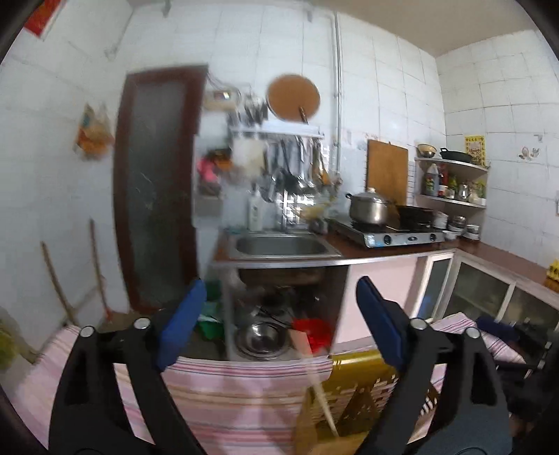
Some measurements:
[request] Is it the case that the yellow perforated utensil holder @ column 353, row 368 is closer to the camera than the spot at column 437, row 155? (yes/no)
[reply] Yes
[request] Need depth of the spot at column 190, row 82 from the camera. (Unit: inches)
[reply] It's 44.9 in away.
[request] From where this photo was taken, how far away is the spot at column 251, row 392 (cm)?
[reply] The camera is 26.6 cm from the spot at column 251, row 392.
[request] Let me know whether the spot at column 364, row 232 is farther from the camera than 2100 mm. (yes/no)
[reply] No
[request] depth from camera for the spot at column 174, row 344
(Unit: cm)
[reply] Around 7.8 cm.
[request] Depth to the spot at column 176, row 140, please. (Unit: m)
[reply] Somewhere near 1.220 m.
